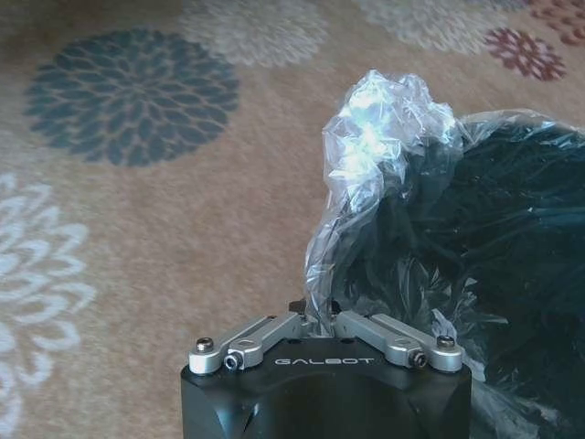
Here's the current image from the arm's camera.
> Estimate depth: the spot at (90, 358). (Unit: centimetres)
43.1 centimetres
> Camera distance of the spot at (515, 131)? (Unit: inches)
7.9 inches
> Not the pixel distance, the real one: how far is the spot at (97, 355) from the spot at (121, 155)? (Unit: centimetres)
31.8 centimetres
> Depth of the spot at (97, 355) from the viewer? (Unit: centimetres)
43.4 centimetres
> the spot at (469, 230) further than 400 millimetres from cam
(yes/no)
no
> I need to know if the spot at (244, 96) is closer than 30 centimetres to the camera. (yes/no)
no
